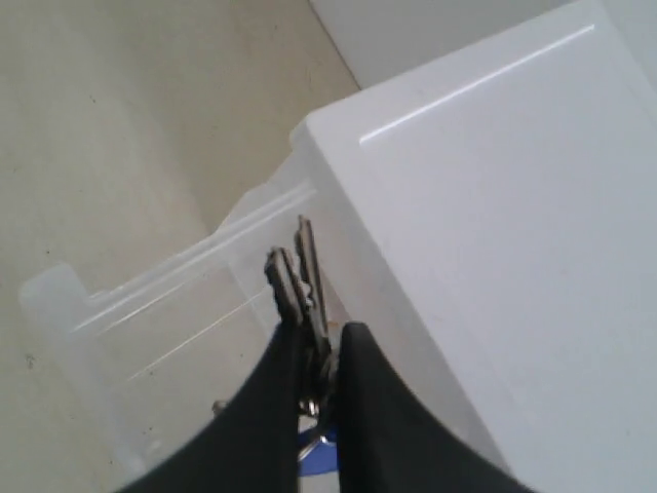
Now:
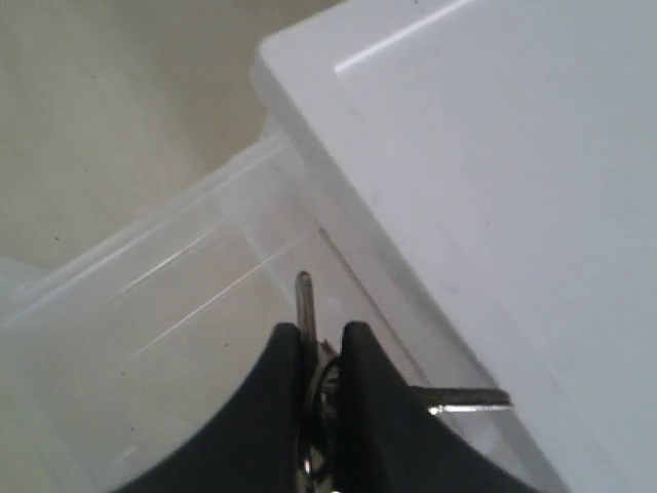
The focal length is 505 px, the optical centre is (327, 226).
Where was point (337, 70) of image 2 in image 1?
[361, 141]
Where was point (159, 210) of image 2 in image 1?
[150, 233]
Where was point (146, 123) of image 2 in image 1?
[144, 152]
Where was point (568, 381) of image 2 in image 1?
[519, 398]
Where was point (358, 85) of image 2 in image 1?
[376, 155]
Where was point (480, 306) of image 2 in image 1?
[459, 335]
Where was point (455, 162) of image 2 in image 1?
[443, 221]
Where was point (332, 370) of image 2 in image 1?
on the gripper
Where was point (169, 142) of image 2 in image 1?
[164, 171]
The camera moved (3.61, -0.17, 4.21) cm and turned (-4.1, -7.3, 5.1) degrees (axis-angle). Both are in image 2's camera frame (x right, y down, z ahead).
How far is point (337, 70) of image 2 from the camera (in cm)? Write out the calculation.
In image 1: (361, 141)
Lens distortion: small
With the camera's turn undone = (361, 141) rotated by (4.1, 7.3, -5.1) degrees = (418, 96)
Parallax in x = 418 - 337 = 81 px
Pixels from centre = 418 - 327 = 91 px
Depth = (focal length × move right - pixels from centre × move ahead) / parallax = (505 × 3.61 - 91 × 4.21) / 81 = (1823.05 - 383.11) / 81 = 1439.94 / 81 = 17.8 cm
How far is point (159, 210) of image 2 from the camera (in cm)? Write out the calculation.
In image 1: (150, 233)
Lens distortion: small
With the camera's turn undone = (150, 233) rotated by (4.1, 7.3, -5.1) degrees = (219, 210)
Parallax in x = 219 - 159 = 60 px
Pixels from centre = 219 - 327 = -108 px
Depth = (focal length × move right - pixels from centre × move ahead) / parallax = (505 × 3.61 - (-108) × 4.21) / 60 = (1823.05 - (-454.68)) / 60 = 2277.73 / 60 = 38.0 cm
